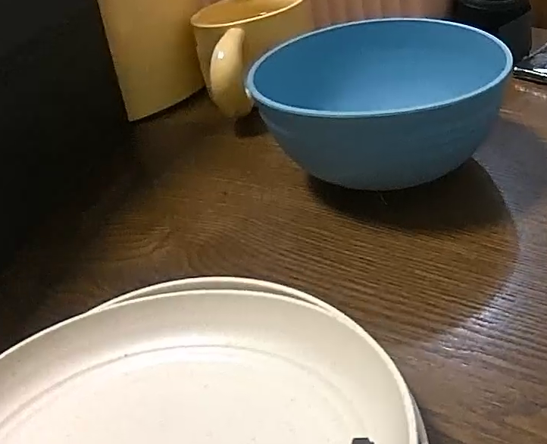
What depth would a depth sensor at the camera report for the surface at column 248, row 39 (cm)?
Close to 43.1 centimeters.
What depth would a depth sensor at the camera report for the surface at column 231, row 365 (cm)?
Close to 21.4 centimeters.
What depth would a depth sensor at the camera report for the surface at column 179, row 70 (cm)?
Close to 50.2 centimeters.
What depth would a depth sensor at the camera report for the surface at column 311, row 388 (cm)?
Close to 19.1 centimeters.
